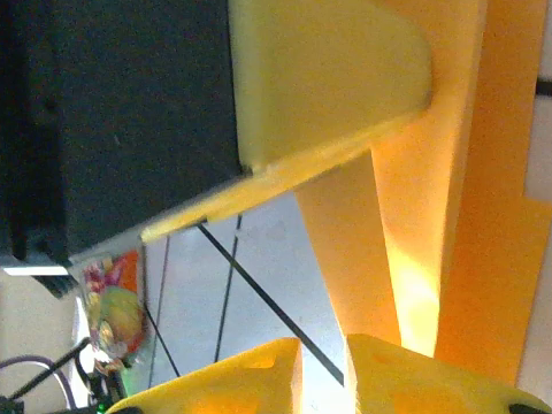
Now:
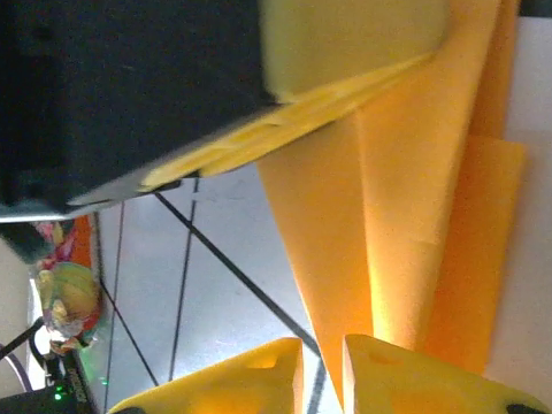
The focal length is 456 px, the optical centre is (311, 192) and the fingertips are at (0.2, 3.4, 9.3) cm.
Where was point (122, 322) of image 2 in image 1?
[163, 346]
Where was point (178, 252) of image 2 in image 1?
[220, 282]
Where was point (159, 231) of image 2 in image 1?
[202, 261]
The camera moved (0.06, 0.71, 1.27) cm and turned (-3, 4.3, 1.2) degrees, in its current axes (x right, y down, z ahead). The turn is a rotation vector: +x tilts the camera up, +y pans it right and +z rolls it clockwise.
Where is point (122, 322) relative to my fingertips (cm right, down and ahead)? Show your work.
Same point in image 1: (163, 346)
Lens distortion: small
Corrected for the turn = (163, 346) rotated by (3, -4.3, -1.2) degrees = (130, 327)
Shift in x = 130 - 122 = 8 px, too small to triangulate
Estimated depth: about 29.5 cm
Right of the camera = (x - centre x) * depth / focal length = (122 - 311) * 29.5 / 456 = -12.2 cm
Down from the camera = (y - centre y) * depth / focal length = (322 - 192) * 29.5 / 456 = 8.4 cm
From the fingertips = (right, down, depth) - fingertips = (-12.2, 8.4, 29.5) - (0.2, 3.4, 9.3) = (-12.4, 5.0, 20.2) cm
Between the fingers? no
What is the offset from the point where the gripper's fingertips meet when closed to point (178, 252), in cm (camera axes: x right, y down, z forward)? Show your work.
Same point in image 1: (220, 282)
Lens distortion: small
Corrected for the turn = (220, 282) rotated by (3, -4.3, -1.2) degrees = (186, 261)
Shift in y = 261 - 252 = 9 px, too small to triangulate
Estimated depth: about 22.0 cm
Right of the camera = (x - centre x) * depth / focal length = (178 - 311) * 22.0 / 456 = -6.4 cm
Down from the camera = (y - centre y) * depth / focal length = (252 - 192) * 22.0 / 456 = 2.9 cm
From the fingertips = (right, down, depth) - fingertips = (-6.4, 2.9, 22.0) - (0.2, 3.4, 9.3) = (-6.6, -0.5, 12.7) cm
Between the fingers? no
